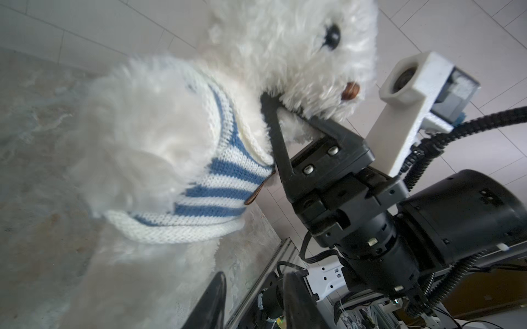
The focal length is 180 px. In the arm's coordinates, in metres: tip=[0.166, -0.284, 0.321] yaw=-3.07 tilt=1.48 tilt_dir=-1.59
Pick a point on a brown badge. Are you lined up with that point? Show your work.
Brown badge: pixel (254, 196)
Spot straight below the gripper: below the picture
Offset right in the picture ≈ 0.007 m
Offset up in the picture ≈ 0.073 m
Picture right, in the arm's axes = (cos(yaw), sin(yaw)) = (cos(-3.07), sin(-3.07)) = (-0.997, -0.072)
Picture up, in the arm's axes = (-sin(yaw), cos(yaw)) = (0.072, -0.997)
Move = offset right × picture right + offset up × picture up = 0.007 × (-0.997, -0.072) + 0.073 × (0.072, -0.997) = (-0.002, -0.073) m
Goal = tip + move = (0.166, -0.284) + (-0.002, -0.073) = (0.164, -0.357) m
Distance to move = √((-0.002)² + (-0.073)²) = 0.073 m
Lined up (within 0.02 m)? 0.073 ≥ 0.02, so no
